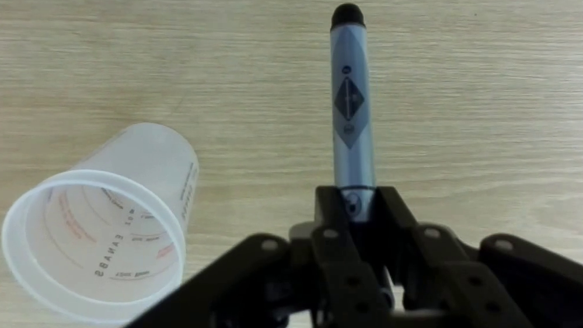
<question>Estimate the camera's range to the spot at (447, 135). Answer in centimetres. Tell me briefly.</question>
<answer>The z-distance from the camera to the spot at (447, 135) is 30.4 cm.</answer>
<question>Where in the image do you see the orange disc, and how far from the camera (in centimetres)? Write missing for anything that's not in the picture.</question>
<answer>missing</answer>
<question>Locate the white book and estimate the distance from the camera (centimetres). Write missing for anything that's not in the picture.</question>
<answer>missing</answer>
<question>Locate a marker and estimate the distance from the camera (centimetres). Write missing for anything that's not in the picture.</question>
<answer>(349, 91), 16.7 cm</answer>
